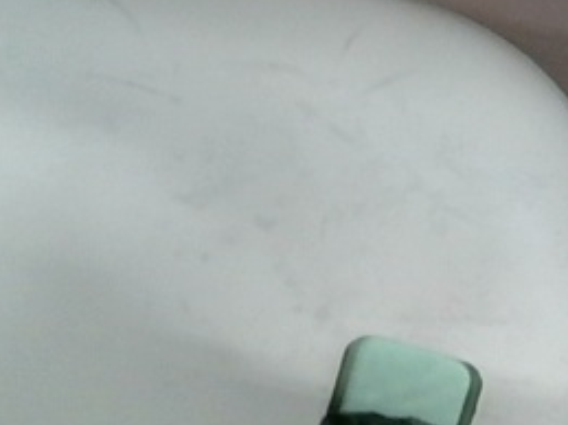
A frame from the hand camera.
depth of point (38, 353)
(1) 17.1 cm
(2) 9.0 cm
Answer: (1)
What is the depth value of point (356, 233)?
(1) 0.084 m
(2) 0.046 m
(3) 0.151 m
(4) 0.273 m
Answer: (3)
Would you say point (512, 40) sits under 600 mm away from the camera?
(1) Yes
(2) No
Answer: (1)
